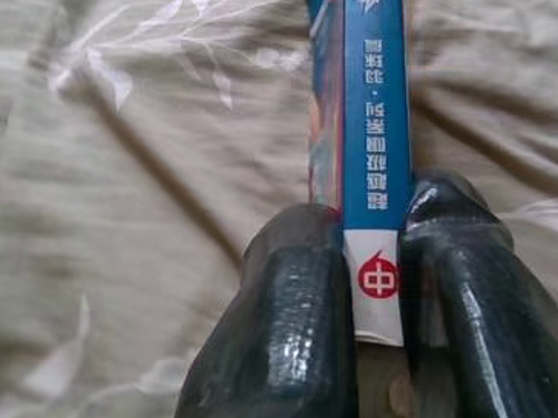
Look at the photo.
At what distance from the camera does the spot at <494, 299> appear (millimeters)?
63mm
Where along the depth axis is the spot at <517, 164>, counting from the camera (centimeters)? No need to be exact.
27cm
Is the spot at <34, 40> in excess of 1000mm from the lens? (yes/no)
no
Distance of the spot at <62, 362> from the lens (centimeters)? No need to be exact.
29cm
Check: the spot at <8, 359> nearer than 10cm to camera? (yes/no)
no
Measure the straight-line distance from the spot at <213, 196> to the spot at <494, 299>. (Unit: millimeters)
248mm
